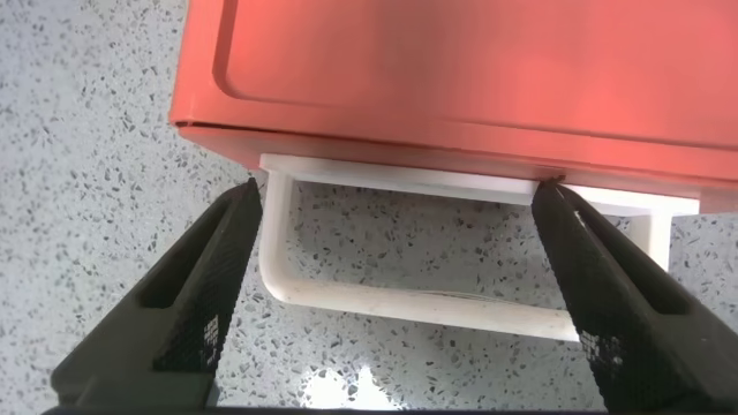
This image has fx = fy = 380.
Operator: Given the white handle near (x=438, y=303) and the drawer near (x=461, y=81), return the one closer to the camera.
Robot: The drawer sits closer.
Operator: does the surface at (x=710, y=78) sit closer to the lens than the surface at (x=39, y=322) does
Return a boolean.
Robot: True
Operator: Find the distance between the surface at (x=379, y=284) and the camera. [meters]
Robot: It's 0.181 metres away.
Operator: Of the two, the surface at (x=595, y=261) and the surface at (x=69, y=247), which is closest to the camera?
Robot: The surface at (x=595, y=261) sits closer.
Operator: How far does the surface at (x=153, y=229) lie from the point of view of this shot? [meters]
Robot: Somewhere near 0.190 metres.
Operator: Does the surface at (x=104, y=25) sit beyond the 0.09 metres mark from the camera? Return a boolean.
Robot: True
